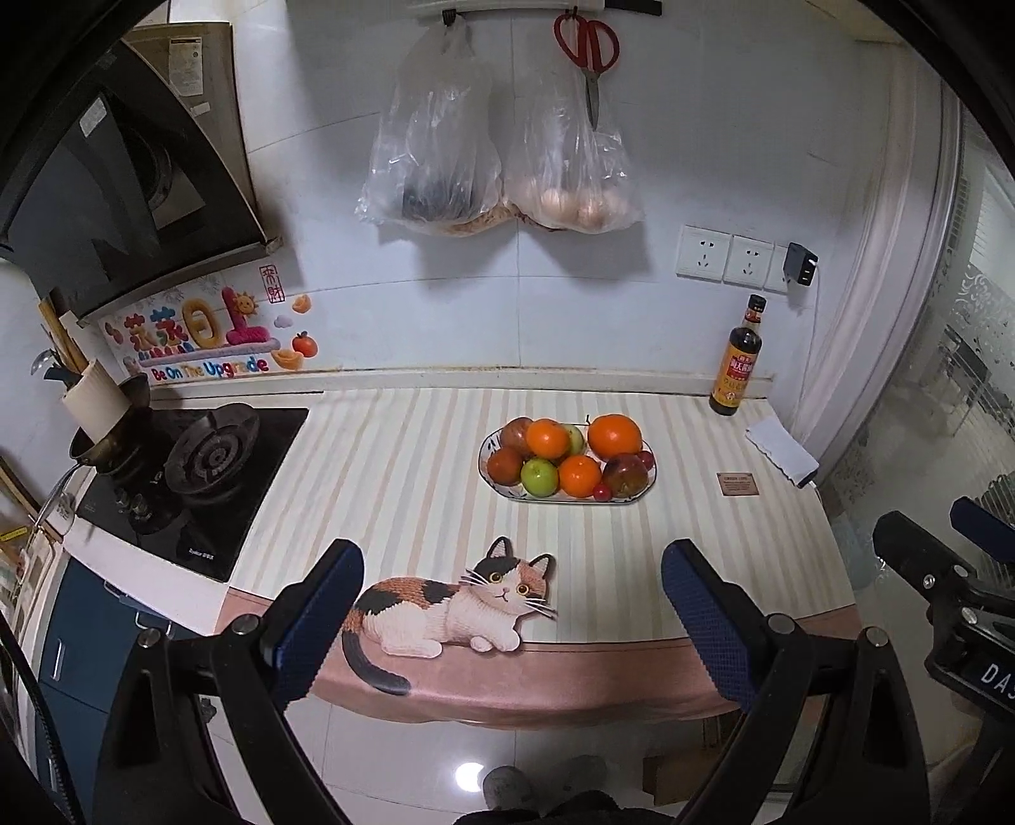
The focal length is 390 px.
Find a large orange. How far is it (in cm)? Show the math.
Pixel: (615, 433)
Endpoints: (588, 442), (638, 429)
Size in pixels = √((638 - 588)² + (442 - 429)²) = 52 px
Actual size ≈ 8.0 cm
Distance from the camera = focal length · actual size / size in pixels = 390 · 8.0 / 52 = 60.0 cm
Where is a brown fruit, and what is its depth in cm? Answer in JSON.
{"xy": [505, 462], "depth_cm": 55.1}
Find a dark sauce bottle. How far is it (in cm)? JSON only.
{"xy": [745, 342], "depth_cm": 58.1}
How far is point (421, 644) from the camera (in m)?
0.420
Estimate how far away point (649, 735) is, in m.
0.847
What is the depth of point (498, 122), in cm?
40.4
